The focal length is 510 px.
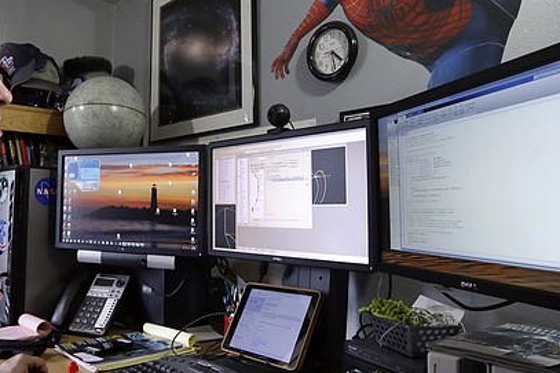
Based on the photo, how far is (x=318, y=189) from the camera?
127 centimetres

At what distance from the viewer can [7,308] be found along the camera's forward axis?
1708mm

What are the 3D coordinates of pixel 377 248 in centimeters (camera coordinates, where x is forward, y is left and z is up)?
(116, -21, -14)

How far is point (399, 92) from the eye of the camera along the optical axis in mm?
1597

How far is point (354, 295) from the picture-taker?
1.29 meters

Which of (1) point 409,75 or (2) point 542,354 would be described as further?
(1) point 409,75

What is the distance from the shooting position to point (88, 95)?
7.03 ft

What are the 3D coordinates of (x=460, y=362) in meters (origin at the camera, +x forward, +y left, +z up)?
(0.83, -0.27, -0.27)

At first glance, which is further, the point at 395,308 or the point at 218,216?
the point at 218,216

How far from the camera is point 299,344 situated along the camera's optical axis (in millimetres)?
1185

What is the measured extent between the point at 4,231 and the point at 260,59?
3.89 feet

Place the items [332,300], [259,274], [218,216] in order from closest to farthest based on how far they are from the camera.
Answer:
[332,300] < [218,216] < [259,274]

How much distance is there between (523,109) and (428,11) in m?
0.80

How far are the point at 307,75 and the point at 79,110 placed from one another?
1024mm

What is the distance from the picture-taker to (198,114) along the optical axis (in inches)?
89.7

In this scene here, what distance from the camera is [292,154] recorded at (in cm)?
132

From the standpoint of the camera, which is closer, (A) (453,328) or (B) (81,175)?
(A) (453,328)

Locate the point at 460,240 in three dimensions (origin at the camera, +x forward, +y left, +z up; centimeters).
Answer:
(96, -32, -10)

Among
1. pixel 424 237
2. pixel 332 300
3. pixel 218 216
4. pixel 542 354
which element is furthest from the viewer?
pixel 218 216

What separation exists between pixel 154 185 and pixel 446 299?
922 millimetres

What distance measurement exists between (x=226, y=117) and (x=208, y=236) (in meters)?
0.75

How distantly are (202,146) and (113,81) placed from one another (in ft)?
2.99

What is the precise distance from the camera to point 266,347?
1231mm
